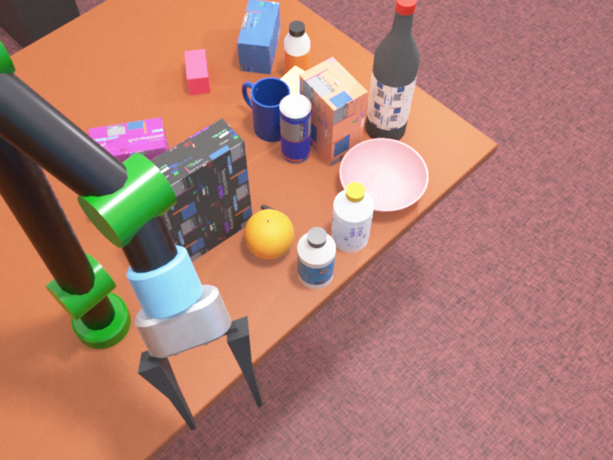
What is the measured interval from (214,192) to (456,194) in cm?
117.8

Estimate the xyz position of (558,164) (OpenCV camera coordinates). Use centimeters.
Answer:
(77.2, -20.1, 213.1)

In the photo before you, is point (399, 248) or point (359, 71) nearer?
point (359, 71)

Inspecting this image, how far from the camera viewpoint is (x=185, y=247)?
1.11 metres

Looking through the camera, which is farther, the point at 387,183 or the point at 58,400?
the point at 387,183

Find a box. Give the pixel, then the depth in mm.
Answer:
(259, 37), 1321 mm

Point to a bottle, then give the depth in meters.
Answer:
(393, 77), 1.140 meters

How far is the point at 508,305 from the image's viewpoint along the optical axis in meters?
1.89

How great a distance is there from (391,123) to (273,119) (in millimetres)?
209

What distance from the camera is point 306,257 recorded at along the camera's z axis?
1.06 meters

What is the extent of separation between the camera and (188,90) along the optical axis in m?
1.35

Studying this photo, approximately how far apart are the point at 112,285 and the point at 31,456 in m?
0.27

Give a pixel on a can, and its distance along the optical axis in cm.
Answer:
(295,128), 117.2 cm

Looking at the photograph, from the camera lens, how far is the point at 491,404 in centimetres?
174.4

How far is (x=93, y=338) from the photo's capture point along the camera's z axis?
3.437 feet

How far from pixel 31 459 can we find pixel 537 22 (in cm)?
217.0

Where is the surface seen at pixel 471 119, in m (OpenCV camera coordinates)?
(0.528, -0.354, 2.221)

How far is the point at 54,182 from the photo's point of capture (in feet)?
4.06

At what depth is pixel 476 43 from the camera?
2396 millimetres

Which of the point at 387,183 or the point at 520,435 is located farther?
the point at 520,435
